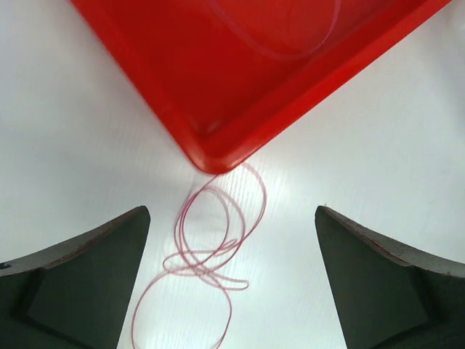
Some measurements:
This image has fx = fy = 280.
What's the remaining forward stroke to the red plastic tray near 218,155? Use inches. No need to be exact. Digits only.
=> 2
